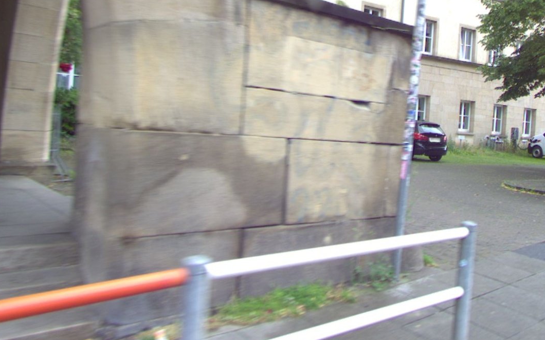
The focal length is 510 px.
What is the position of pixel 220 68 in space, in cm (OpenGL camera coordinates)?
(-34, 64, -333)

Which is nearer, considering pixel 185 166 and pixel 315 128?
pixel 185 166

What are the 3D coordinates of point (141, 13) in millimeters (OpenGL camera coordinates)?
(-769, 887, -2974)

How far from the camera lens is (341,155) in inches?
160

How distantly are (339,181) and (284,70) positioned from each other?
98cm

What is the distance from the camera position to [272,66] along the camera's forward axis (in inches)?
141

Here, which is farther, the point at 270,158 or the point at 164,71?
the point at 270,158

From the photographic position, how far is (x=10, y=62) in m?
6.57

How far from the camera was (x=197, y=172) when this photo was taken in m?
3.30

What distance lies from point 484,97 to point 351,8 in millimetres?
26905

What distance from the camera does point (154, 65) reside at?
121 inches

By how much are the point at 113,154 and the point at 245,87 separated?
0.97 meters

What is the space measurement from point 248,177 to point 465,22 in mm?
26923

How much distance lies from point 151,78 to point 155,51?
6.4 inches

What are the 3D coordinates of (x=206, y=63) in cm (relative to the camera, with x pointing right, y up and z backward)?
(-42, 66, -327)

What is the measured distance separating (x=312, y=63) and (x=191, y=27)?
1.01 m

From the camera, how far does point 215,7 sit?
3263 mm

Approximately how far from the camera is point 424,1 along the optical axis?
4147 millimetres

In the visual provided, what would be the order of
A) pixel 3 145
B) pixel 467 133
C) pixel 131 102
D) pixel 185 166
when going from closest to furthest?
pixel 131 102
pixel 185 166
pixel 3 145
pixel 467 133

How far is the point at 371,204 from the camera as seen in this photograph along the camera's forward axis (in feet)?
26.9

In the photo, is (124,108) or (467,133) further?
(467,133)

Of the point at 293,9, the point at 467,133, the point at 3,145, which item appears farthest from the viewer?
the point at 467,133

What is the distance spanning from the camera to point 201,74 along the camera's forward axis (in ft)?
10.6
